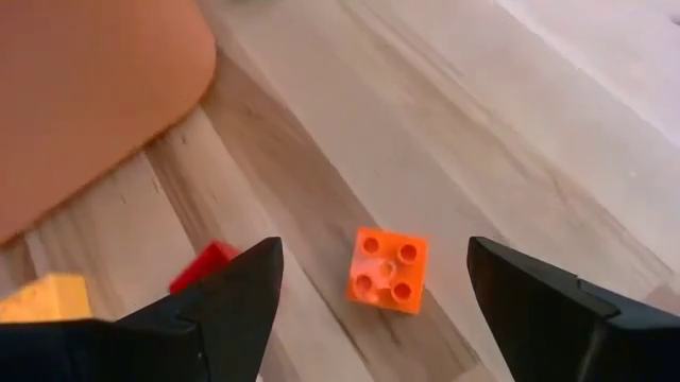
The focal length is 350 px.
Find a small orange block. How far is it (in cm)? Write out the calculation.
Location: (386, 282)
Endpoints: (381, 306), (395, 233)
Apparent size = sqrt((395 - 381)^2 + (306 - 233)^2) = 74 px
True size: about 3.1 cm
Distance = focal length * true size / apparent size = 350 * 3.1 / 74 = 14.7 cm
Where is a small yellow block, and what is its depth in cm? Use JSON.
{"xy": [50, 300], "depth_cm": 17.0}
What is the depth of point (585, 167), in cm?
16.5
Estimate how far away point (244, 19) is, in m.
0.231
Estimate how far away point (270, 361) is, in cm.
16.4
